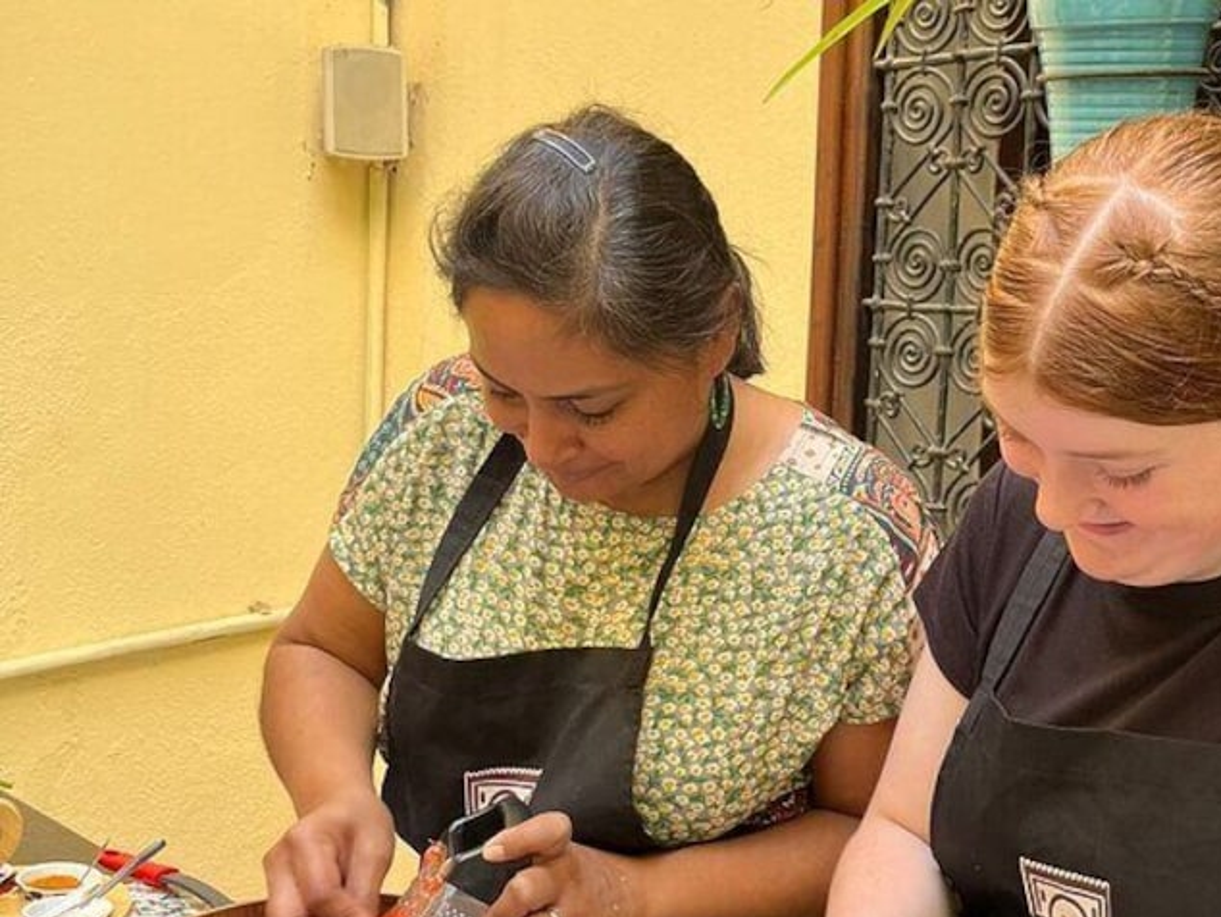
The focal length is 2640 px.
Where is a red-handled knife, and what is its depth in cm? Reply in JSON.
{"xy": [164, 877], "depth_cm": 159.6}
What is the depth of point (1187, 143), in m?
1.251
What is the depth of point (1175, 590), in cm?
132.3
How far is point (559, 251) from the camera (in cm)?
147.1
